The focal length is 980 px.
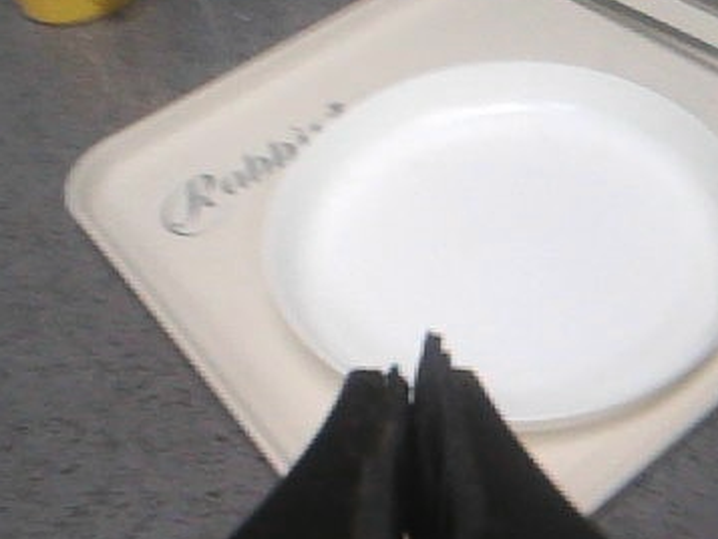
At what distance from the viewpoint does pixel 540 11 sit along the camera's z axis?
1.600 ft

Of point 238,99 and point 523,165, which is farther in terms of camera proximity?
point 238,99

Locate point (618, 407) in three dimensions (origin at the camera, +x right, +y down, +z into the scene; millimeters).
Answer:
(83, 44, 315)

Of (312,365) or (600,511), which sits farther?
(312,365)

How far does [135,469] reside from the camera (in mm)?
347

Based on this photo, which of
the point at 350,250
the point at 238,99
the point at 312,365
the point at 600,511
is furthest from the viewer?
the point at 238,99

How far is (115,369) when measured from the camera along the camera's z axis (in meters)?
0.379

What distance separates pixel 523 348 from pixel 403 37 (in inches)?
8.09

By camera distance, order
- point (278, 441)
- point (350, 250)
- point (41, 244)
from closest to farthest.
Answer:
1. point (278, 441)
2. point (350, 250)
3. point (41, 244)

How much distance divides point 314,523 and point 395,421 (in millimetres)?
24

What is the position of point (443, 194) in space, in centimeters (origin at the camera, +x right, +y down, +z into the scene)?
(3.5, -3.1, 40.7)

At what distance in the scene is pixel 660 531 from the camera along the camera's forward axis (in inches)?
11.83

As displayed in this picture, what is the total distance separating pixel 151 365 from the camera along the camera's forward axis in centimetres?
37.7

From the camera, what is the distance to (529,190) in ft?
1.311

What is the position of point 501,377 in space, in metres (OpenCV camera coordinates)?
(0.050, 0.037, 0.342)

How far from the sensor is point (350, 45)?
1.614 feet

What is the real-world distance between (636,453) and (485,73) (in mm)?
190

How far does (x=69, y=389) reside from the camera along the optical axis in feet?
1.233

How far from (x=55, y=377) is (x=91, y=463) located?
4.5 cm

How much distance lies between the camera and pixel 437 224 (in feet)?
1.298

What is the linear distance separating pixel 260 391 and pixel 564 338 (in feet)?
0.360

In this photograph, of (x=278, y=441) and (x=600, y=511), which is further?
(x=278, y=441)

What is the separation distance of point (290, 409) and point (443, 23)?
9.26 inches
